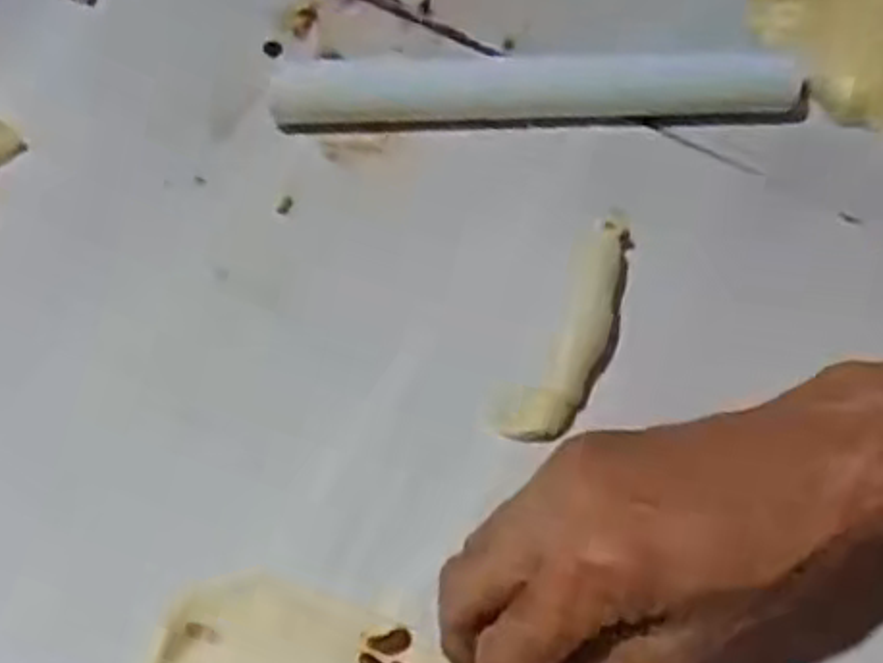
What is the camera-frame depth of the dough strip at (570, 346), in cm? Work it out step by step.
Edge pixels: (628, 228), (520, 442)
True span parallel to the image plane ≈ 9.5 cm
Apparent span = √((628 - 520)² + (442 - 228)²) = 240 px
Focal length ≈ 1080 px
Depth = focal length × true span / apparent span = 1080 × 9.5 / 240 = 42.8 cm
